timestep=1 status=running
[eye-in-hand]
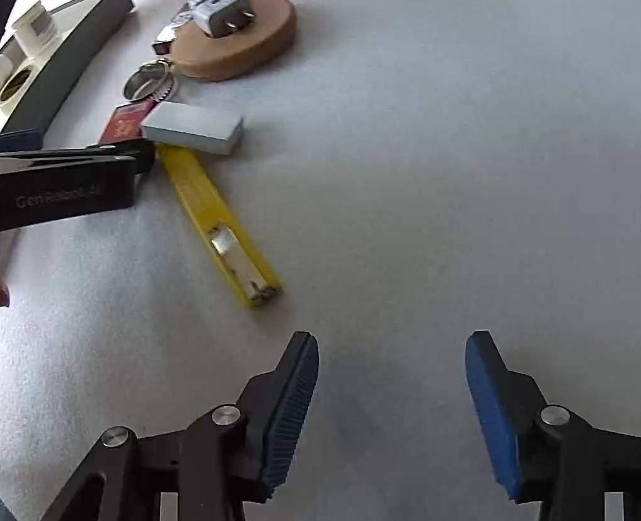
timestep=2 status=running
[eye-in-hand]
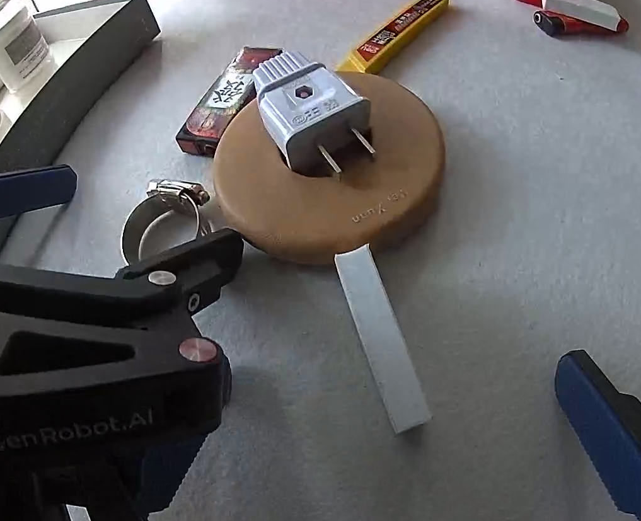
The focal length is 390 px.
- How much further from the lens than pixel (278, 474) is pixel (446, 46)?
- Estimated 2.6 inches.
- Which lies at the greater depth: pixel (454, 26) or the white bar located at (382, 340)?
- Farther: pixel (454, 26)
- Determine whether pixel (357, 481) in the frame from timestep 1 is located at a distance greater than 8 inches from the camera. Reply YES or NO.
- NO
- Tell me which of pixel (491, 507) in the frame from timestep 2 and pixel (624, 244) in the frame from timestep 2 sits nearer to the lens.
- Pixel (491, 507) in the frame from timestep 2 is nearer the lens.
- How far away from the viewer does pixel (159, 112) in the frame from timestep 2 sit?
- Approximately 7.0 inches.
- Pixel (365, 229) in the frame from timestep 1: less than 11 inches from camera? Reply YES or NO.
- YES
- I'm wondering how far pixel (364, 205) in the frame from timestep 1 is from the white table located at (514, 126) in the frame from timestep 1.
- Estimated: 3.4 inches.
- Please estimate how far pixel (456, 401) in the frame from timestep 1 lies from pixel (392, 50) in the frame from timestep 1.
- Somewhere around 7.3 inches.
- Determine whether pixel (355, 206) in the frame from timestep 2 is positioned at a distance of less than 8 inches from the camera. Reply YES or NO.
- YES
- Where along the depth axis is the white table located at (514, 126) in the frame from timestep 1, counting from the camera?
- The white table located at (514, 126) in the frame from timestep 1 sits about 6.4 inches away.
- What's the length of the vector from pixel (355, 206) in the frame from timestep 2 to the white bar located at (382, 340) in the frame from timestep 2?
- 1.7 inches
